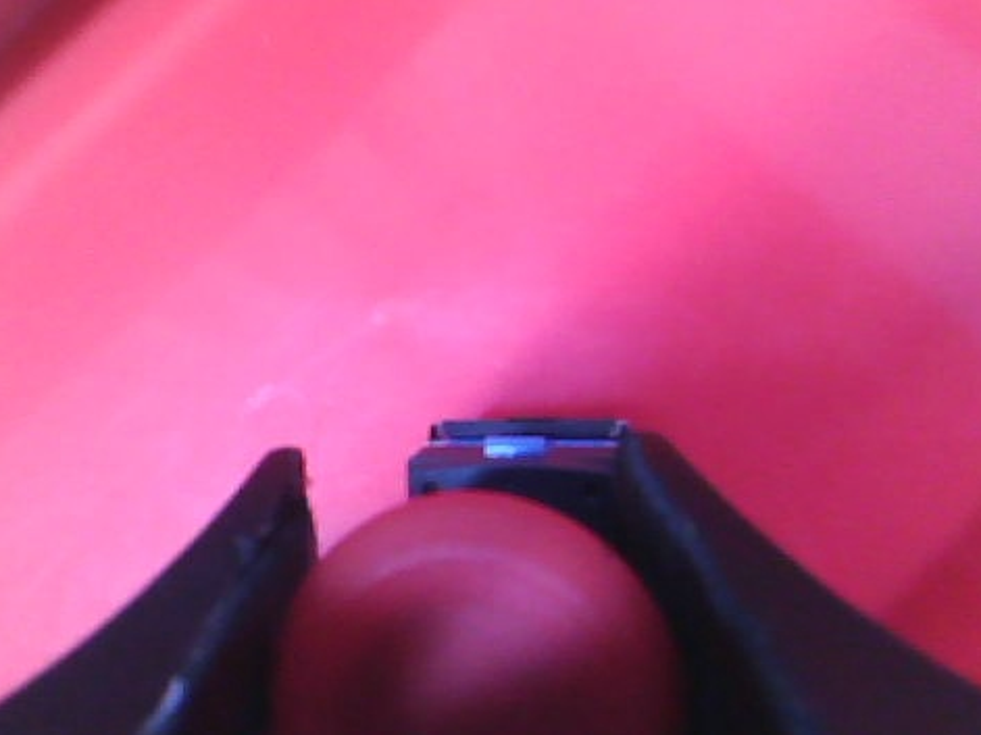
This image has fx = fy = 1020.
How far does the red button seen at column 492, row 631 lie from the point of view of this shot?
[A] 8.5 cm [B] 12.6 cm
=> [A]
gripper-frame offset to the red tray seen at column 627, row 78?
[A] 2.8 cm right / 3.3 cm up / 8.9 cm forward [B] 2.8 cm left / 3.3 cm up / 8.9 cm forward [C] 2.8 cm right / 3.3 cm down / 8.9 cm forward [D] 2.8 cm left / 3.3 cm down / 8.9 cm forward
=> [A]
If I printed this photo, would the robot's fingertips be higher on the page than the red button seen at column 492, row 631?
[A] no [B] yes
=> [B]
